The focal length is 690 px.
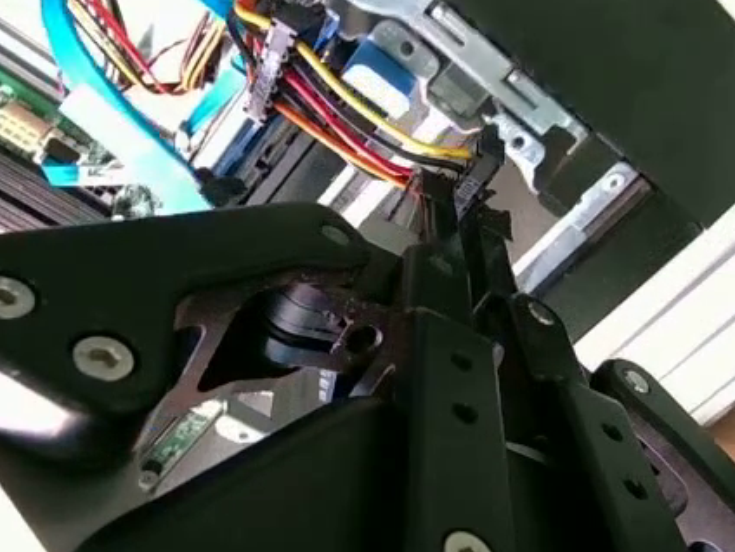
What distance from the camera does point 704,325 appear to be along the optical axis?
39.7 cm

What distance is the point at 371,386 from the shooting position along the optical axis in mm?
103

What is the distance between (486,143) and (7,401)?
121mm

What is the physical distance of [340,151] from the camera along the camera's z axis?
0.570 ft

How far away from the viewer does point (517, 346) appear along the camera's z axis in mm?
114

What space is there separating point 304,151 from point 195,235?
87 millimetres

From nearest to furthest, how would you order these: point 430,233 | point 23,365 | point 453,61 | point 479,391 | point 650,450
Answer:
point 23,365
point 479,391
point 650,450
point 430,233
point 453,61

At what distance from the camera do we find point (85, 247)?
0.082 m

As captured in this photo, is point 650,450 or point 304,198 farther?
point 304,198

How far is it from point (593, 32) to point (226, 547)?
0.124 metres

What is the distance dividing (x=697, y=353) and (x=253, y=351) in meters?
0.371

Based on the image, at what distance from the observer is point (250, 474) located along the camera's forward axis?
0.072m

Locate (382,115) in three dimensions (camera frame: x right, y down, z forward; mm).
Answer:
(4, -38, 164)

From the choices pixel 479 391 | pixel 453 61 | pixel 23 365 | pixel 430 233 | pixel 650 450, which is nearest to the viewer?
pixel 23 365

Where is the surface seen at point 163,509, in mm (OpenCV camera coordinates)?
(-19, 22, 65)

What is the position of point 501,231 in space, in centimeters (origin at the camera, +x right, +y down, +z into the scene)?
(3.0, -1.0, 15.2)

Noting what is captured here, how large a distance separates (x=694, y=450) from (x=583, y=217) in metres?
0.077

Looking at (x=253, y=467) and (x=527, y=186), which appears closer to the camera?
(x=253, y=467)

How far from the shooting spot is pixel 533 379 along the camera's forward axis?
10.7 centimetres

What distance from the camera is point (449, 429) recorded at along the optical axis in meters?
0.079

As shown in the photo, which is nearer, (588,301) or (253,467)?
(253,467)

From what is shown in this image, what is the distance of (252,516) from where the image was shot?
0.068m

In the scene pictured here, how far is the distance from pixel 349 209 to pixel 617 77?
0.076m
